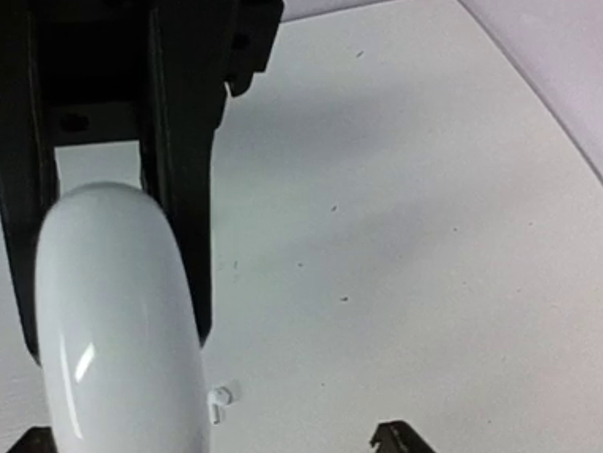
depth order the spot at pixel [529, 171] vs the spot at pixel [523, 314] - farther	the spot at pixel [529, 171]
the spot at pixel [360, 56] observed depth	673 mm
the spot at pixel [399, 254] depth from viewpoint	533 mm
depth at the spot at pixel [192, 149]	100 mm
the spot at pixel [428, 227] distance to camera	550 mm
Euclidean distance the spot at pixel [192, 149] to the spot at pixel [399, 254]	450 mm
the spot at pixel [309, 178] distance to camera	573 mm
